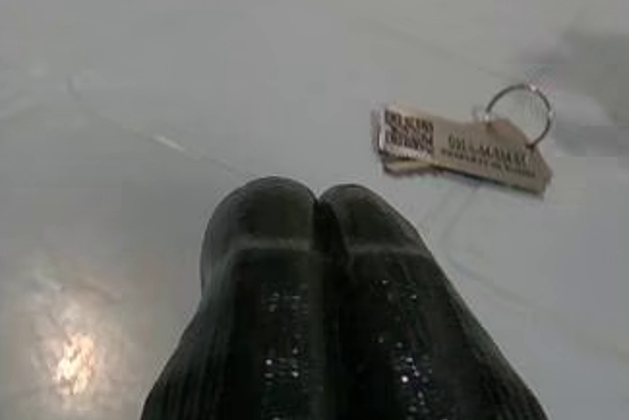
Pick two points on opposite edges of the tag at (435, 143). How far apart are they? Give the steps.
Physical span ≈ 5.1 cm
Endpoints: (377, 135), (542, 159)
Span in the image = √((542 − 377)² + (159 − 135)²) = 167 px
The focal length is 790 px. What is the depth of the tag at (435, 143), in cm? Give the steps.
Distance = focal length × physical span / span in the image = 790 × 5.1 / 167 = 24.1 cm
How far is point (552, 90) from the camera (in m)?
0.276
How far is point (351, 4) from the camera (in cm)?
29.7
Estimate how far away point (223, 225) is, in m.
0.088
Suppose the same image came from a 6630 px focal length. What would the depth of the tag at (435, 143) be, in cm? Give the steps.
Distance = focal length × physical span / span in the image = 6630 × 5.1 / 167 = 202.5 cm
